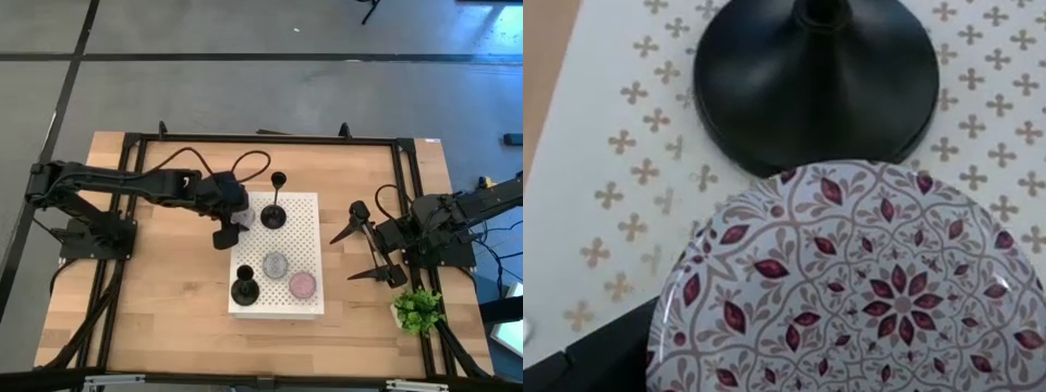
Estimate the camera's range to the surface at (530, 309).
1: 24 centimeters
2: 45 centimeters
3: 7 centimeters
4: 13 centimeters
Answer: 4
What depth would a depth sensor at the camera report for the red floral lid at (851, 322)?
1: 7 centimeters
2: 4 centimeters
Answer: 1
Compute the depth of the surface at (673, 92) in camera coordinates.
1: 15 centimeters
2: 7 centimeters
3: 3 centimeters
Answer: 1
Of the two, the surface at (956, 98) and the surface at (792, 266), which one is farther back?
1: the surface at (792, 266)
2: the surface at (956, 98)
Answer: 2
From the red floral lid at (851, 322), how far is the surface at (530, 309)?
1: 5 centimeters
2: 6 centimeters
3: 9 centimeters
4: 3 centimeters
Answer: 3
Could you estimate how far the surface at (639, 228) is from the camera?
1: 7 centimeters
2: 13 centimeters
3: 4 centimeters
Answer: 2
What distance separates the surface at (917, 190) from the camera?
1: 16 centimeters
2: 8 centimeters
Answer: 2
